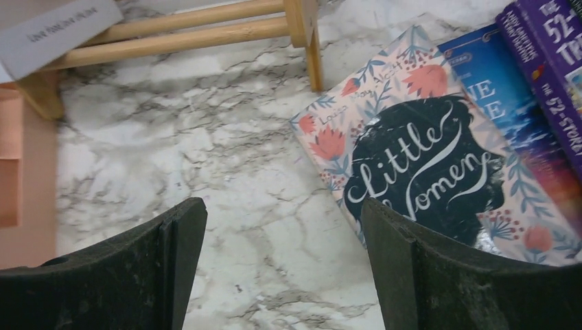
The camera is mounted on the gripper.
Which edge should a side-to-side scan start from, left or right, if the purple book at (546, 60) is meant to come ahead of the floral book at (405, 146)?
Right

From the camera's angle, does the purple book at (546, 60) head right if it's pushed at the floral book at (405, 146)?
No

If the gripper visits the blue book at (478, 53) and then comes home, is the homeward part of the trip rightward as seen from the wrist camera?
No

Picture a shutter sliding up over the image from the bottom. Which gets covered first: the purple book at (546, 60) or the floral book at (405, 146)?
The floral book

